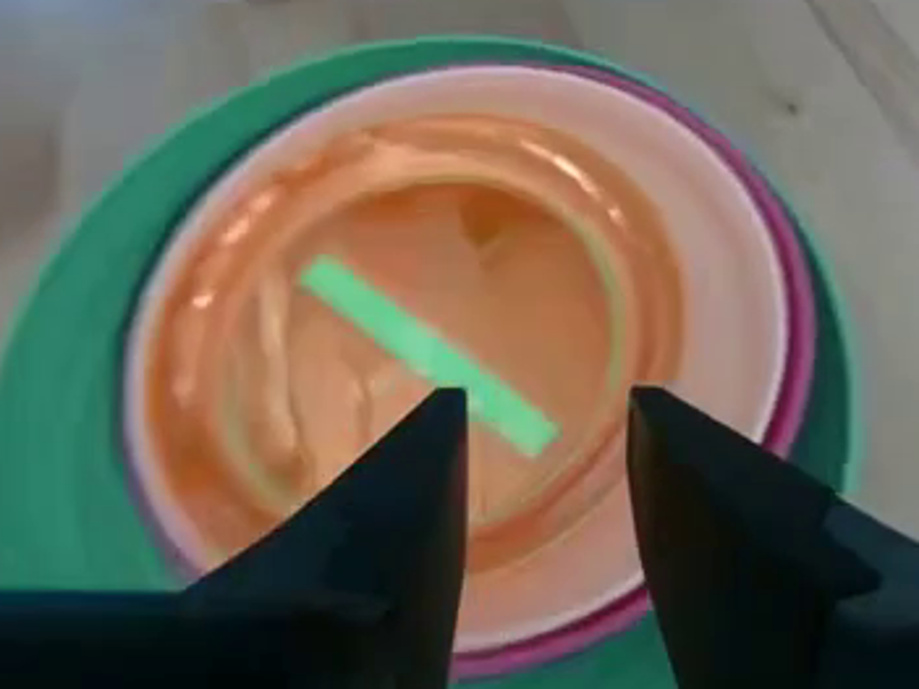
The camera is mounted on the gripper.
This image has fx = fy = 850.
Question: Is the part of the wide green plate at column 53, row 449 lost if only the right half of the frame is kept?
Answer: yes

Question: Stitching this image onto the left end of a panorama, would the wide green plate at column 53, row 449 sit nearer the stitch line than the far edge?
Answer: no

